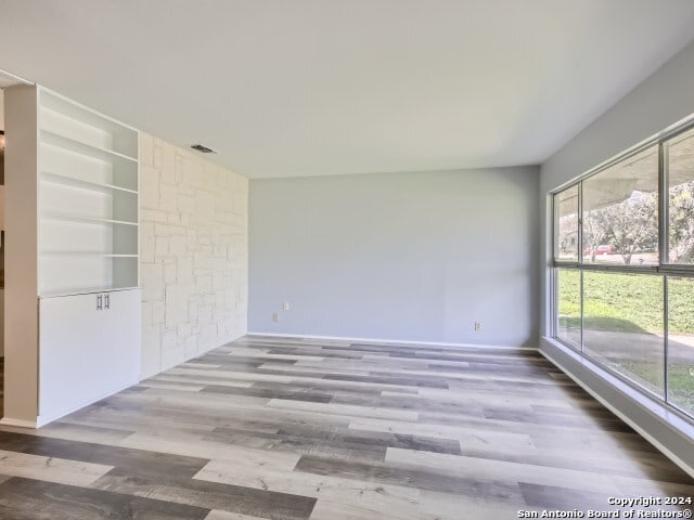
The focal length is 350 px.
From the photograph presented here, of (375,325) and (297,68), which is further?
(375,325)

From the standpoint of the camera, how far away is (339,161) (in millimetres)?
4375

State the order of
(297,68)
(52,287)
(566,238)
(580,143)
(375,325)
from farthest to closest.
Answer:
(375,325) > (566,238) > (580,143) > (52,287) > (297,68)

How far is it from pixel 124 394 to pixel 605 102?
453 centimetres

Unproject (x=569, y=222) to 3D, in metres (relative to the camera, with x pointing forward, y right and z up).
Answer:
(3.88, 2.45, 0.41)

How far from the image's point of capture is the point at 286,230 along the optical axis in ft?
17.3

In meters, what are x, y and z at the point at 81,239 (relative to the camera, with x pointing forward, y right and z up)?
(3.01, -2.26, 0.17)

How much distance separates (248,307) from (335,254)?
1599 millimetres

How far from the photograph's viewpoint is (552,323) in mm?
4301

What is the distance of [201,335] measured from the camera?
14.0 ft

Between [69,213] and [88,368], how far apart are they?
1.27 metres

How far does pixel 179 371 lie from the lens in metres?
3.67

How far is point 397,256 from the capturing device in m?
4.91

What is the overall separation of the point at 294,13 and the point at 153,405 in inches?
115

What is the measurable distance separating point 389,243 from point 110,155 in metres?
3.33

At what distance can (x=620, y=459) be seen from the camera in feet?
6.84

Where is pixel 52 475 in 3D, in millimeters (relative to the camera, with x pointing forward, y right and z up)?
(1932, -1614, -1180)

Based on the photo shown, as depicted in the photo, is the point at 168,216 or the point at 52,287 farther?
the point at 168,216

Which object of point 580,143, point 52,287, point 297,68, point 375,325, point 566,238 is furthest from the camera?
point 375,325

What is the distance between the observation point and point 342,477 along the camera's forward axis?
1918 mm

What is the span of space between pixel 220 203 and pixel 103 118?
1786 millimetres

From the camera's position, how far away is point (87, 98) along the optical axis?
8.63ft

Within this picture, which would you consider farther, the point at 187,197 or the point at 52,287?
the point at 187,197
